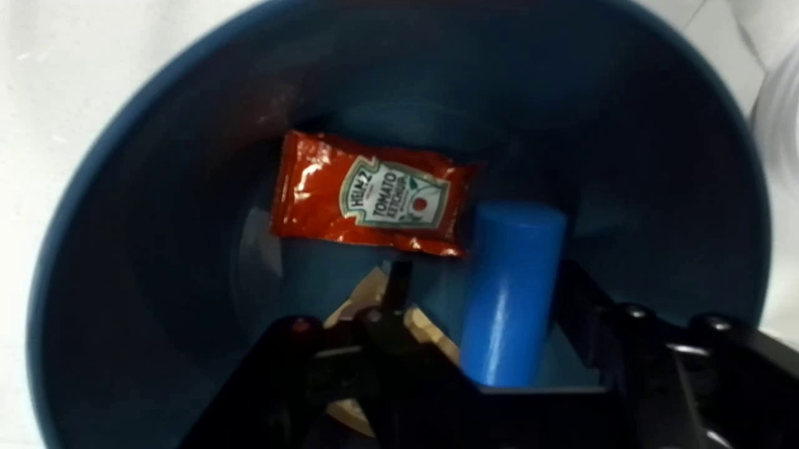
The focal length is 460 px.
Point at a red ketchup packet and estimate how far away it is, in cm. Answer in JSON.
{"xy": [374, 193], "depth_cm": 14.3}
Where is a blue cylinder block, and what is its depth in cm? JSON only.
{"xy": [509, 293], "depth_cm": 14.9}
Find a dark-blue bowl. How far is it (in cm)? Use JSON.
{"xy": [134, 118], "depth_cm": 7.5}
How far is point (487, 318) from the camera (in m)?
0.15
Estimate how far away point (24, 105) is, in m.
0.13
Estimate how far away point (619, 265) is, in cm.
15.7
